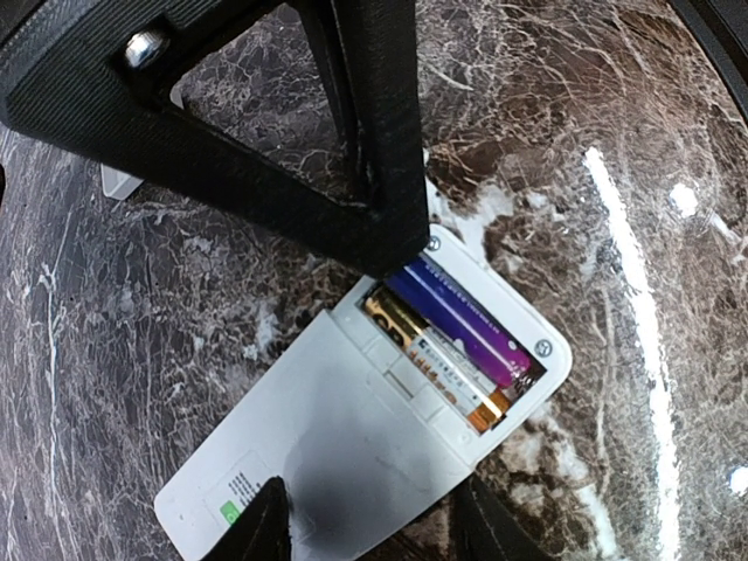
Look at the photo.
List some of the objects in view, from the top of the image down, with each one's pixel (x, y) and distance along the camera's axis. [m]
1. purple battery: [421, 284], 0.093 m
2. gold and white battery: [470, 392], 0.086 m

